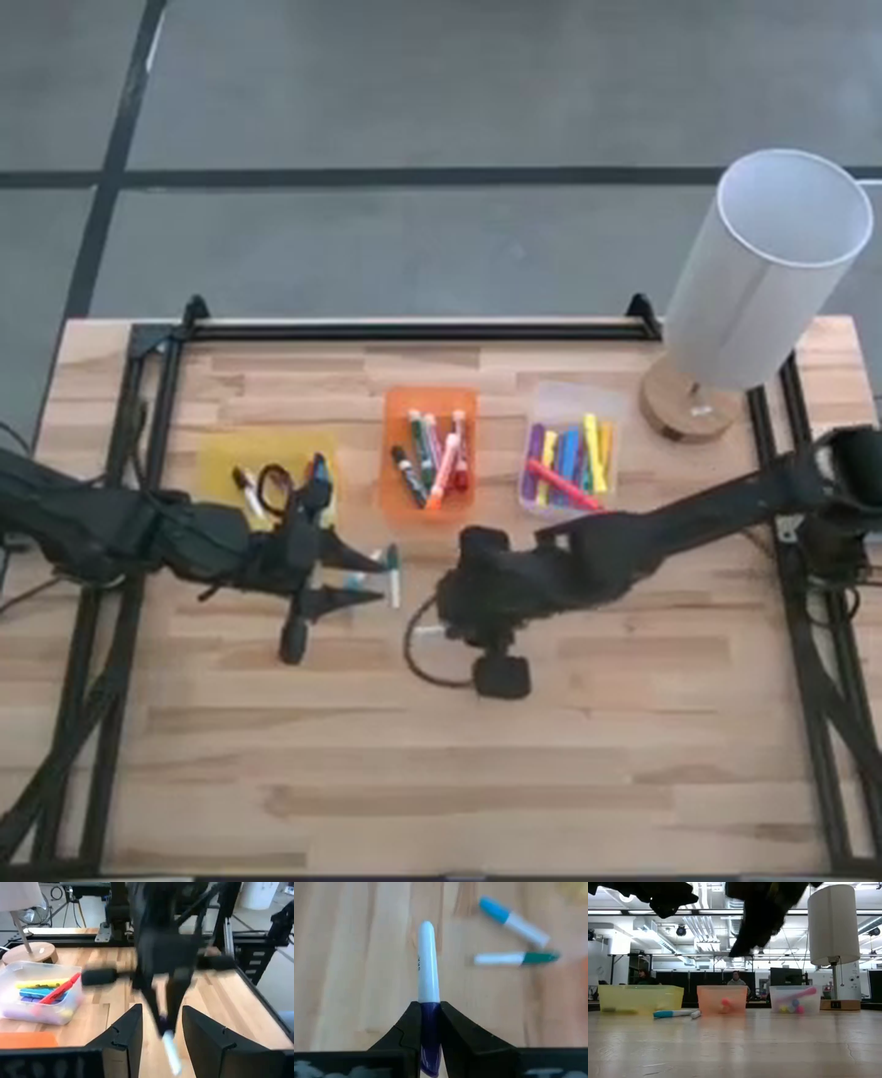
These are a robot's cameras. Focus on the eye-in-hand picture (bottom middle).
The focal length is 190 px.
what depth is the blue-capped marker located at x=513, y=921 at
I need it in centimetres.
It's roughly 21.5 centimetres from the lens.

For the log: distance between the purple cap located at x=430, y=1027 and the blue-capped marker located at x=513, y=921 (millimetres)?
The distance is about 186 millimetres.

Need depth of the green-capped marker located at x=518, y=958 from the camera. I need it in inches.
Roughly 7.9 inches.

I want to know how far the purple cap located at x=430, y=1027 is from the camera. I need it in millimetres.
The camera is 94 millimetres from the purple cap located at x=430, y=1027.

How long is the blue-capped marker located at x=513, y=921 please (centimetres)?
9.1 centimetres or so.

